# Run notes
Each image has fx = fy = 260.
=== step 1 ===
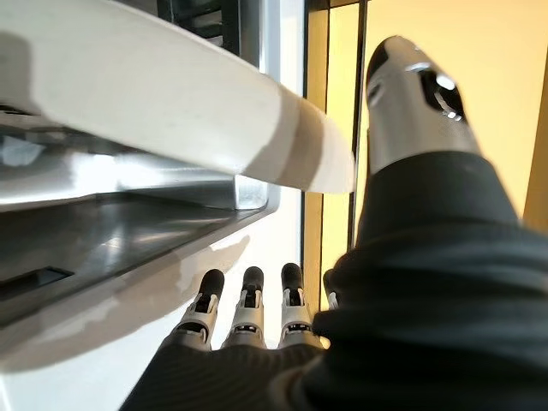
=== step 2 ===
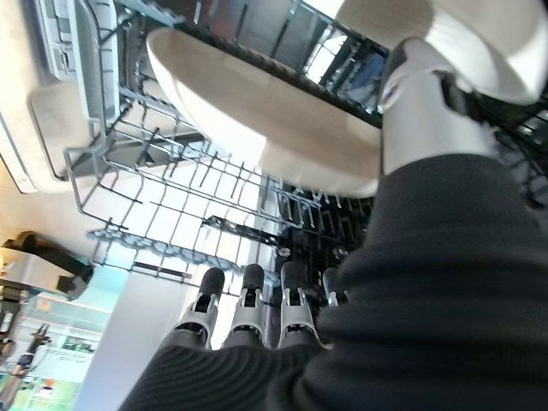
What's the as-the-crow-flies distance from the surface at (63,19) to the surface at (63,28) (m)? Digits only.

0.010

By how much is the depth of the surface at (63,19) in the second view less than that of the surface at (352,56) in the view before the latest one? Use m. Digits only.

0.066

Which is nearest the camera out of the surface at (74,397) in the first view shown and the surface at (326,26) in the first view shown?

surface at (74,397) in the first view shown

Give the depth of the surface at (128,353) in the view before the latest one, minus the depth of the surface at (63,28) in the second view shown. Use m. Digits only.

-0.134

